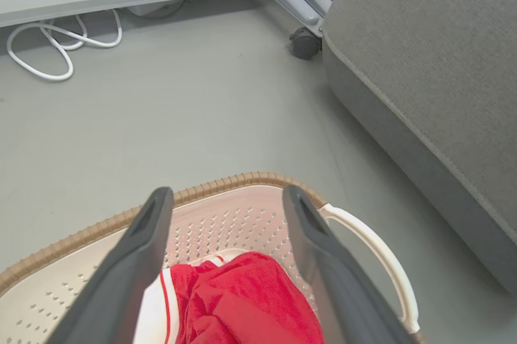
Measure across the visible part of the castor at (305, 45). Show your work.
True size ≈ 6.6 cm
Opposite edges: (291, 35), (316, 54)
Size in the image = √((316 - 291)² + (54 - 35)²) = 31 px
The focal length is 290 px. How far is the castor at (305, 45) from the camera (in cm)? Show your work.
Depth = focal length · true size / size in the image = 290 · 6.6 / 31 = 61.7 cm
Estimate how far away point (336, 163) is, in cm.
49.5
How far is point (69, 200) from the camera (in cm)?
37.9
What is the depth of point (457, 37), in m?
0.308
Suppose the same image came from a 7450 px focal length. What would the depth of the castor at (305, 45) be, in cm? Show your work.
Depth = focal length · true size / size in the image = 7450 · 6.6 / 31 = 1586.1 cm
